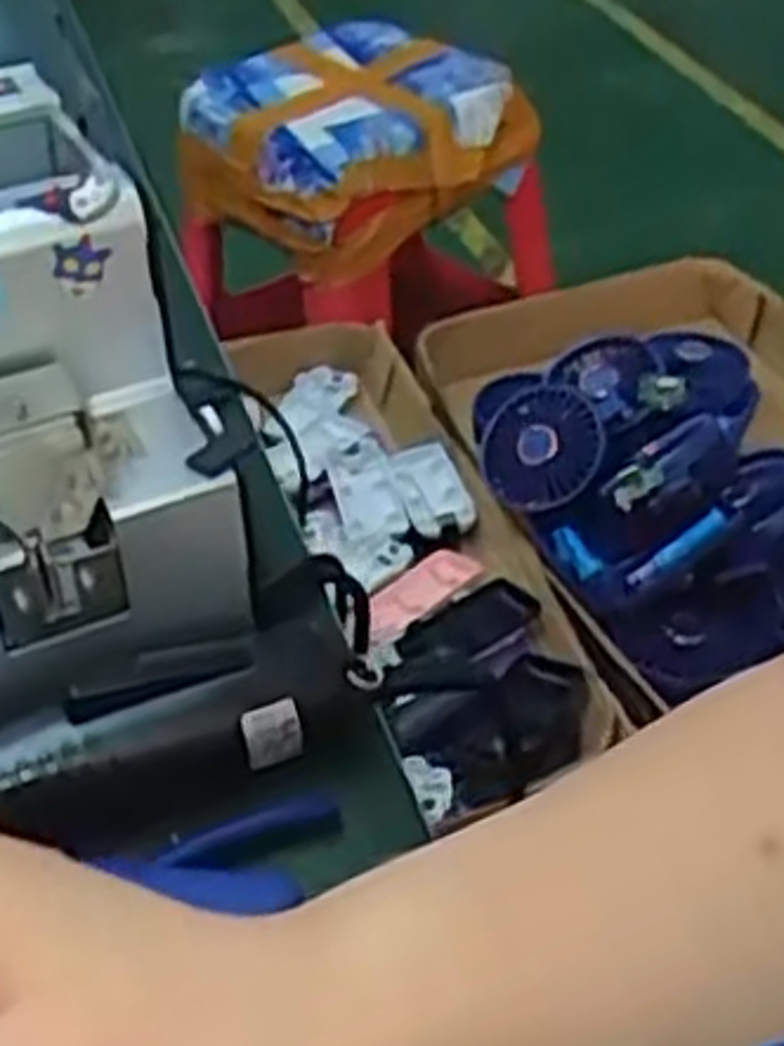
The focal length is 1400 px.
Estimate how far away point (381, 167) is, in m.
1.403
